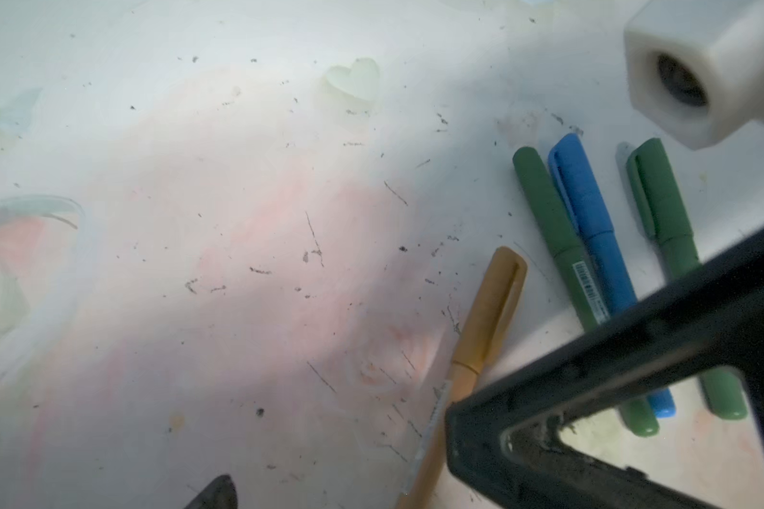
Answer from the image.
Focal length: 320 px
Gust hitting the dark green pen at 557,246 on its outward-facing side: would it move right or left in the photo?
Left.
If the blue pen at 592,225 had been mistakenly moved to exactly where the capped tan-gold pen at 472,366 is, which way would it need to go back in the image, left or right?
Right.
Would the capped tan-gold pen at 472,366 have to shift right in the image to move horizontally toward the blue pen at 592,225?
Yes.
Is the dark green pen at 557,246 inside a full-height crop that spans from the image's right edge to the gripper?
Yes.
